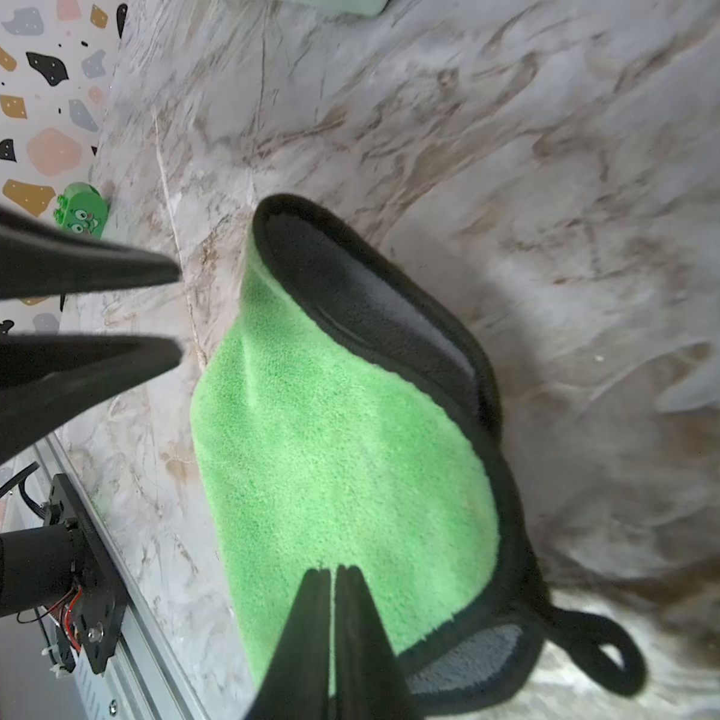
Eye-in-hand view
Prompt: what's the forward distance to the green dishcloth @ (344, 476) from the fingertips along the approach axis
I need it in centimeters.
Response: 6.2

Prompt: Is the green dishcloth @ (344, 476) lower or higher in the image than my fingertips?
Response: Higher.

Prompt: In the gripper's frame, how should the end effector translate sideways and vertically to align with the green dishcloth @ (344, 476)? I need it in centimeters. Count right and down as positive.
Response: (0.3, 2.3)

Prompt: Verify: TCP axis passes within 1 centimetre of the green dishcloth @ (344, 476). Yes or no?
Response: No.

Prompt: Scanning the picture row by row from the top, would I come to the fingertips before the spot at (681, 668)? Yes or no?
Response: Yes.

